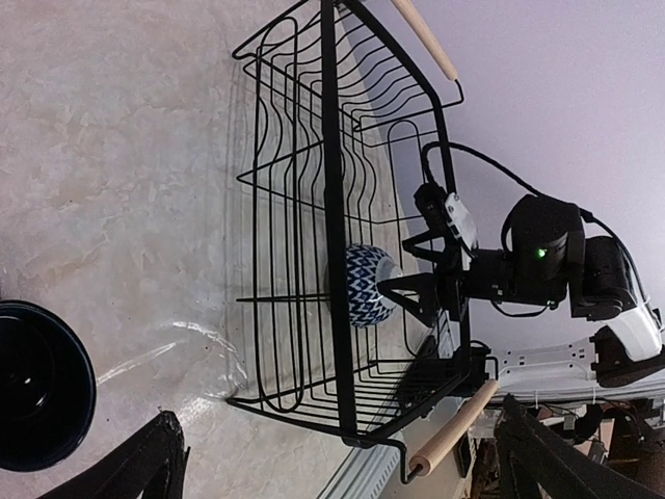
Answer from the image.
Looking at this photo, would you say pixel (x=167, y=75) is nearer to the camera than pixel (x=249, y=74)?
yep
Range to pixel (x=248, y=228), in inches?
15.2
Estimate the distance that separates pixel (x=365, y=313) and pixel (x=270, y=295). In inches, please.
4.9
Who's closer to the camera, pixel (x=270, y=295) or pixel (x=629, y=161)?
pixel (x=270, y=295)
Could you estimate how far pixel (x=365, y=313) is from the camera, in inches?
17.8
Less than 10 in between the lens and pixel (x=574, y=111)?
nope
